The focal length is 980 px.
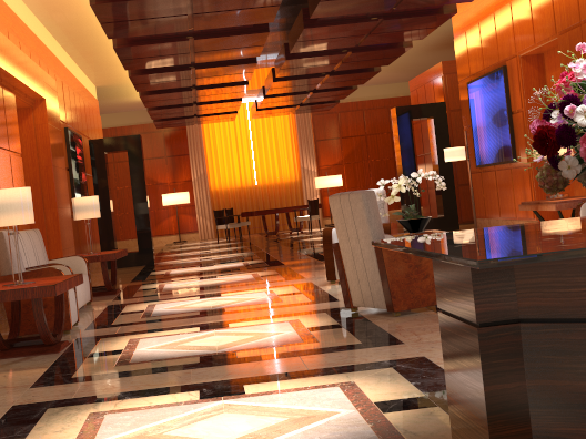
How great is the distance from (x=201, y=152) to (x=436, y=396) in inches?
1022

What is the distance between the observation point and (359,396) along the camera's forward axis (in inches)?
183

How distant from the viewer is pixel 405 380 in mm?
4912

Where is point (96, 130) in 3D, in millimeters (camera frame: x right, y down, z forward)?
(-4441, -2013, 21965)

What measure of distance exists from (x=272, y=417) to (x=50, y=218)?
9891mm

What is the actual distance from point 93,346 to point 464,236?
4.42m

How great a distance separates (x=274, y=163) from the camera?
30.3 metres

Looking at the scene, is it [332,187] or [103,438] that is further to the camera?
[332,187]

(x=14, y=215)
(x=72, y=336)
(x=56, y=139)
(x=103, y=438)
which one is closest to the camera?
(x=103, y=438)

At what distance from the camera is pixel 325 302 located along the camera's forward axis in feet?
29.1

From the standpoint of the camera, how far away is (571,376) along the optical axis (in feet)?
10.1

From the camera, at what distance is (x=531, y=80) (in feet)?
47.0

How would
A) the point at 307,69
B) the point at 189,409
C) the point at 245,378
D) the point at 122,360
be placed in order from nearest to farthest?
the point at 189,409 → the point at 245,378 → the point at 122,360 → the point at 307,69

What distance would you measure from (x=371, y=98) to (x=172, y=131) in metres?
6.26

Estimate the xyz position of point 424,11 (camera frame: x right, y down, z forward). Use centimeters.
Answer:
(183, -290, 1377)

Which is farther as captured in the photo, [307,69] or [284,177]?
[284,177]

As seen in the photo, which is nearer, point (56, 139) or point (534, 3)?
point (534, 3)

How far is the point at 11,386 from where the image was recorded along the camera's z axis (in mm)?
5998

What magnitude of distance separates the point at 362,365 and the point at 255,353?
1048 millimetres

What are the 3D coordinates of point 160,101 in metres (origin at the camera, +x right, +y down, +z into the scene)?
(-2.77, -2.47, 20.40)

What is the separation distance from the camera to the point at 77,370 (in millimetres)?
6362

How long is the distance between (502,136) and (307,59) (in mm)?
3592

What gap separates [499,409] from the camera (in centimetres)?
318
